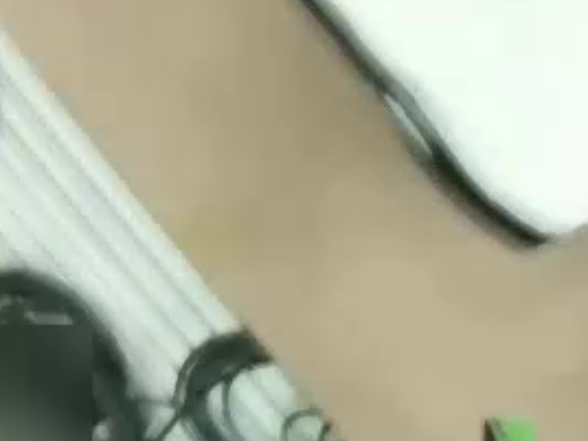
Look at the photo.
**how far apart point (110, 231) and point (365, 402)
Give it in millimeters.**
Estimated: 282 millimetres.

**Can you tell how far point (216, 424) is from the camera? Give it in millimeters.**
Roughly 719 millimetres.

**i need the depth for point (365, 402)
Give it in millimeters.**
Close to 491 millimetres.

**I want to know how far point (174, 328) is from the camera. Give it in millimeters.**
Somewhere near 690 millimetres.

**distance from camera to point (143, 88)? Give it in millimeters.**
Estimated at 436 millimetres.

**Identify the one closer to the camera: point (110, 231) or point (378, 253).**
point (378, 253)

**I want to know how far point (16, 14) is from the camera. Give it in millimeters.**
Its depth is about 435 millimetres.

